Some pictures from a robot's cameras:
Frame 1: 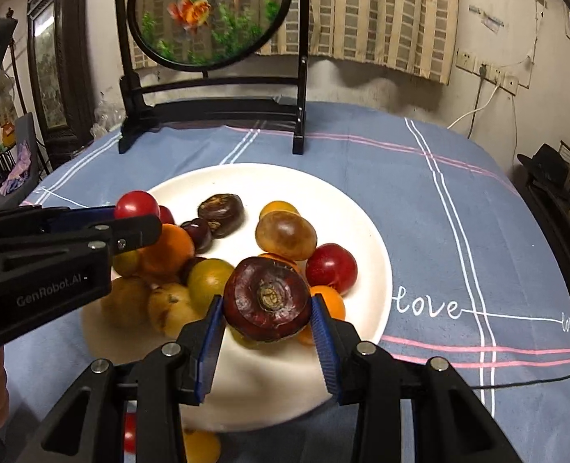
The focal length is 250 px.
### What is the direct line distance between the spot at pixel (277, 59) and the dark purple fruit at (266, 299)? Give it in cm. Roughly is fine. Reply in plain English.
The direct distance between the spot at pixel (277, 59) and the dark purple fruit at (266, 299) works out to 105 centimetres.

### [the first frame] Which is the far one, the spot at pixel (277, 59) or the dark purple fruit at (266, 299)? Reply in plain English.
Of the spot at pixel (277, 59) and the dark purple fruit at (266, 299), the one sitting further away is the spot at pixel (277, 59).

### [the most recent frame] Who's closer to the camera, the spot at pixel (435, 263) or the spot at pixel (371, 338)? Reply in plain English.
Between the spot at pixel (435, 263) and the spot at pixel (371, 338), the lens is nearest to the spot at pixel (371, 338).

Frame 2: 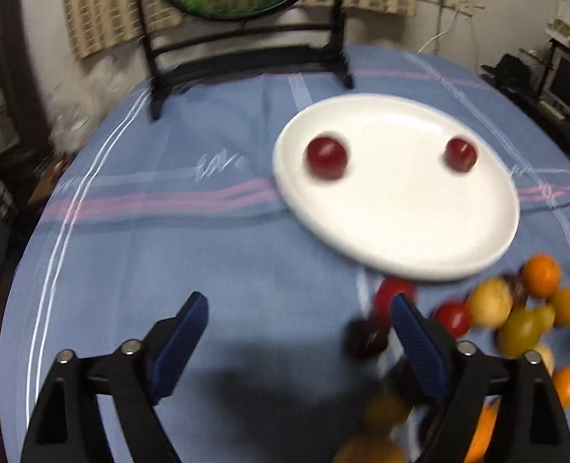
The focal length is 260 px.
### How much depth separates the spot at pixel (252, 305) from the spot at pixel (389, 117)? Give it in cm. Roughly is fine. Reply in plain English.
The difference in camera distance, the spot at pixel (389, 117) minus the spot at pixel (252, 305), is 11 centimetres.

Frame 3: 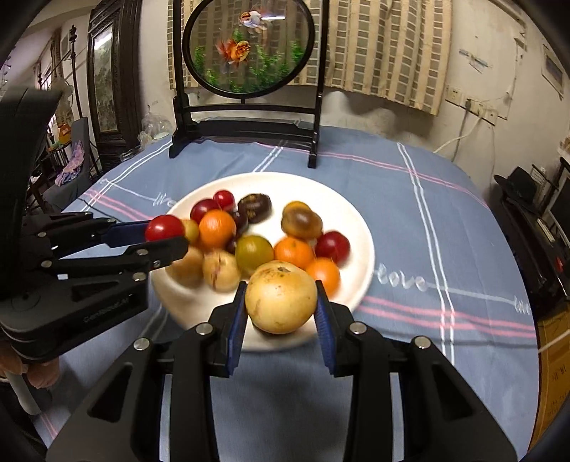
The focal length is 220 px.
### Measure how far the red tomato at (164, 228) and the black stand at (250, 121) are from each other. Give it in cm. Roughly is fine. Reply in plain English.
The distance separating the red tomato at (164, 228) and the black stand at (250, 121) is roughly 41 centimetres.

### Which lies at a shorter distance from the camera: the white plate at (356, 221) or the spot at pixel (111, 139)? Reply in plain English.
From the camera's viewpoint, the closer of the white plate at (356, 221) and the spot at pixel (111, 139) is the white plate at (356, 221).

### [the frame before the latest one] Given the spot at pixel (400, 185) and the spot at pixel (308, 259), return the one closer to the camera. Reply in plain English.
Comparing the spot at pixel (400, 185) with the spot at pixel (308, 259), the nearer to the camera is the spot at pixel (308, 259).

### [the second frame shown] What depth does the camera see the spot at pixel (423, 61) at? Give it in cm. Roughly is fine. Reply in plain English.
The camera is separated from the spot at pixel (423, 61) by 46 centimetres.

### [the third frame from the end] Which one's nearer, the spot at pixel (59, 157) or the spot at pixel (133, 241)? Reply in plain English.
Comparing the spot at pixel (59, 157) with the spot at pixel (133, 241), the nearer to the camera is the spot at pixel (133, 241).

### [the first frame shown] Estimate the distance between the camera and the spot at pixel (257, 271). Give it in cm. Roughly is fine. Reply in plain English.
Looking through the camera, the spot at pixel (257, 271) is about 11 centimetres away.

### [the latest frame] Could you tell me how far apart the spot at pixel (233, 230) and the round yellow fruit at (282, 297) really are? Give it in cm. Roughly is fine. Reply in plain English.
The direct distance between the spot at pixel (233, 230) and the round yellow fruit at (282, 297) works out to 15 centimetres.

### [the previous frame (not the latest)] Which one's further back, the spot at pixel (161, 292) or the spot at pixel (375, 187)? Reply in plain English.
Comparing the spot at pixel (375, 187) and the spot at pixel (161, 292), the more distant object is the spot at pixel (375, 187).

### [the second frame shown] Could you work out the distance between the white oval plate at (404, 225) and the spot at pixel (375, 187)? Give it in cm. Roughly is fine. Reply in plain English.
The straight-line distance between the white oval plate at (404, 225) and the spot at pixel (375, 187) is 5 centimetres.

